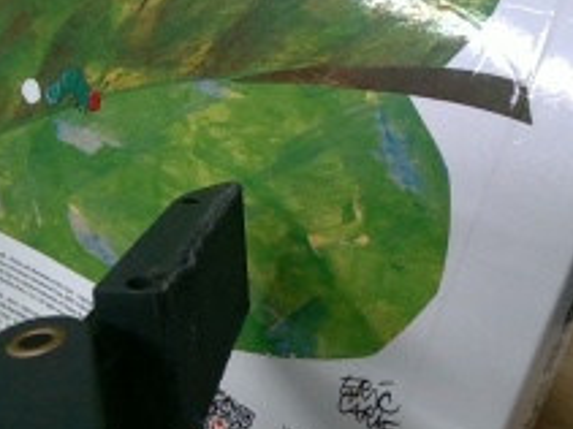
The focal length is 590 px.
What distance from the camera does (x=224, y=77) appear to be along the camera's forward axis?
10.3 centimetres

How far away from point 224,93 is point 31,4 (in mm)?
55

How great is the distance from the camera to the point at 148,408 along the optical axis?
0.066 m

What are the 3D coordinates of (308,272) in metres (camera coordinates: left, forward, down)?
(-0.004, 0.092, 0.009)

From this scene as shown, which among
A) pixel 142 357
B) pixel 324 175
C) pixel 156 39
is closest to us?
pixel 142 357

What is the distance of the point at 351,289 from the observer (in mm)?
89

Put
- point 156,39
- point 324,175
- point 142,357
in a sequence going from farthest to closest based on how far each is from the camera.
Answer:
1. point 156,39
2. point 324,175
3. point 142,357

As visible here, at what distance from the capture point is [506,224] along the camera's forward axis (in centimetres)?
7.5

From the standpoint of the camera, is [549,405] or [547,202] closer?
[547,202]

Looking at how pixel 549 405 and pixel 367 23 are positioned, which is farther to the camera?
pixel 549 405

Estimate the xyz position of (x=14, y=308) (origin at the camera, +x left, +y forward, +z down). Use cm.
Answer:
(5.7, 13.6, 2.0)

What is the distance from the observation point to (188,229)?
80 millimetres

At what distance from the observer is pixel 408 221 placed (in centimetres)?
8.3

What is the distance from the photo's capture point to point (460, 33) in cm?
7.8

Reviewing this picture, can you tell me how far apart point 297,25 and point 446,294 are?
0.048 m

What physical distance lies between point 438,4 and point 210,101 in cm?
4.3

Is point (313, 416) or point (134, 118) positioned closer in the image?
point (313, 416)

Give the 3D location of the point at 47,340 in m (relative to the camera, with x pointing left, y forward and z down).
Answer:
(0.025, 0.067, 0.013)

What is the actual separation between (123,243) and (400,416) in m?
0.061

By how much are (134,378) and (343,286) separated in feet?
0.113

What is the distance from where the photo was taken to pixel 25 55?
0.132 meters

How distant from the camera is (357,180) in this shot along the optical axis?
0.087 meters
